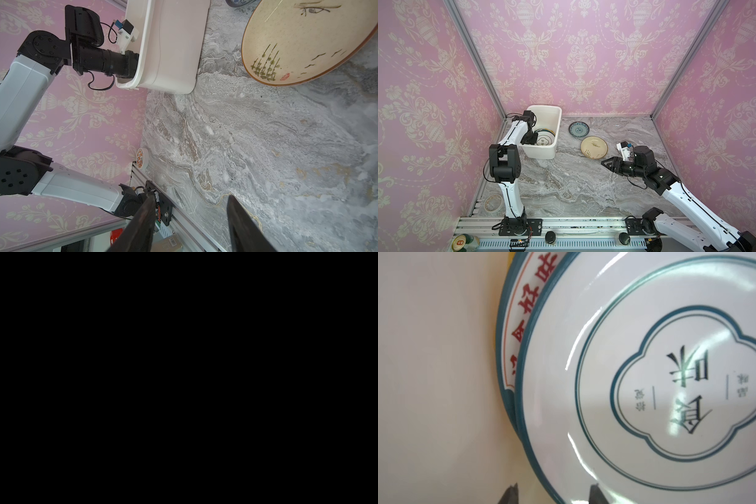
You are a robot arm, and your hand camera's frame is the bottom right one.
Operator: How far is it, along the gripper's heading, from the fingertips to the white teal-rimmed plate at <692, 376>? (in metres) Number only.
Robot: 0.043
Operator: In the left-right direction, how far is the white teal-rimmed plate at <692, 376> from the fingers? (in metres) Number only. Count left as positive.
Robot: -0.079
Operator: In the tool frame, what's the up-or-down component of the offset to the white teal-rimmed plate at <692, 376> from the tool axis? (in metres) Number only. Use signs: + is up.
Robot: +0.036
